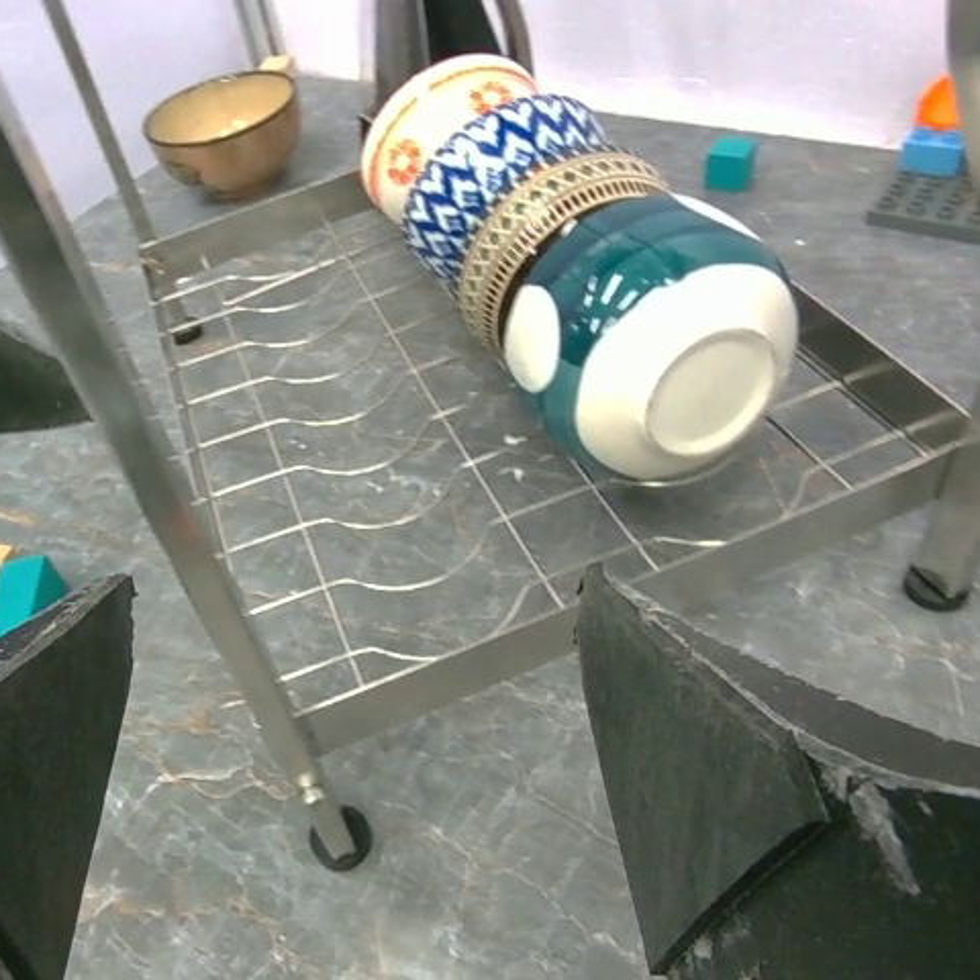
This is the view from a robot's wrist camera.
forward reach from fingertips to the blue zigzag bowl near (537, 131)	31.1 centimeters
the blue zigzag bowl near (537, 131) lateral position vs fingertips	Right: 8.3 centimeters
